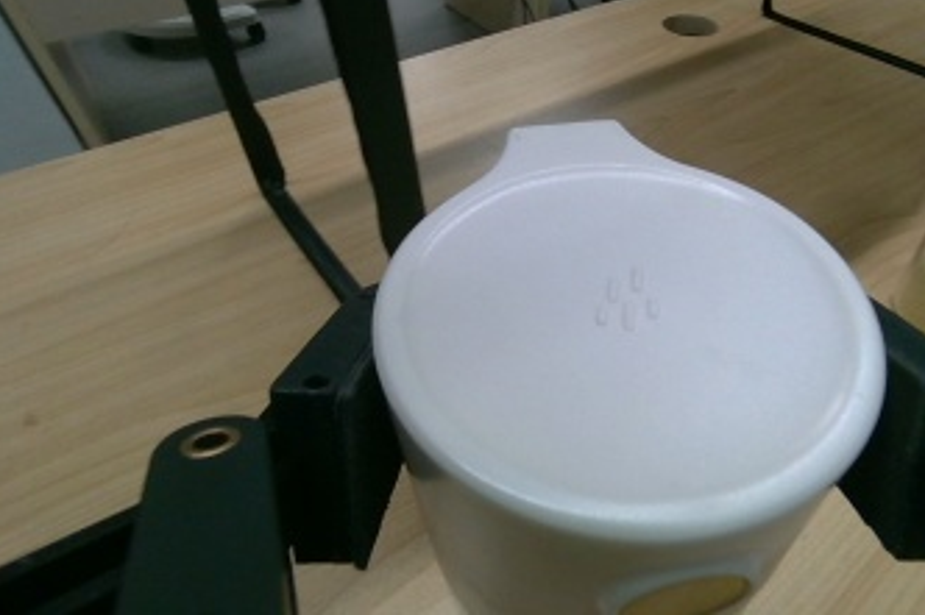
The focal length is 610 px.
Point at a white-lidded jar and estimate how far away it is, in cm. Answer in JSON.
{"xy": [631, 343], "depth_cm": 7.9}
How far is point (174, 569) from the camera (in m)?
0.052
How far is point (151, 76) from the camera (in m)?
1.840
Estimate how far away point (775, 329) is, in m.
0.080
